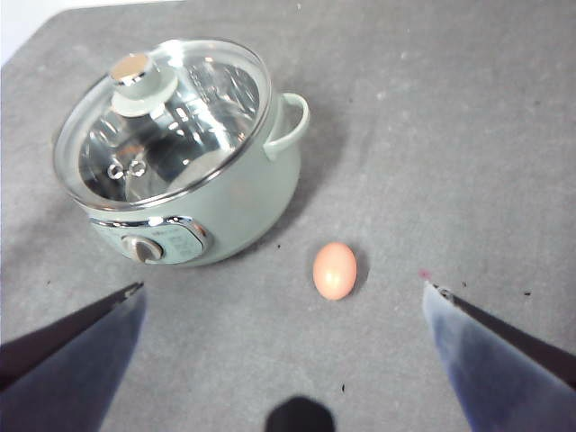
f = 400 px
Prompt: Suppose wrapping paper unrolled sideways across the frame reached the egg at (335, 263) first and the knob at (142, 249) second. Which edge, right or left, did it start at? Answer in JSON.
Response: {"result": "right"}

Prompt: Would the knob be in the half of this photo touching the neighbouring image if the neighbour went on the right? Answer in JSON.
Response: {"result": "no"}

Prompt: After a horizontal flip of the image, would the egg at (335, 263) sit on the right side of the lid? Answer in JSON.
Response: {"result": "no"}

Prompt: Would recording the width of the knob in place of the width of the lid overestimate or underestimate the true width of the lid? Answer in JSON.
Response: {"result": "underestimate"}

Prompt: With a single light equally far from each, which of the lid or the egg at (335, 263) would shade a tinier patch of the surface behind it? Answer in JSON.
Response: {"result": "the egg"}

Prompt: Swinging the camera to the left, is the lid lost from view later or earlier than the middle of the current shot? Answer in JSON.
Response: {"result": "later"}

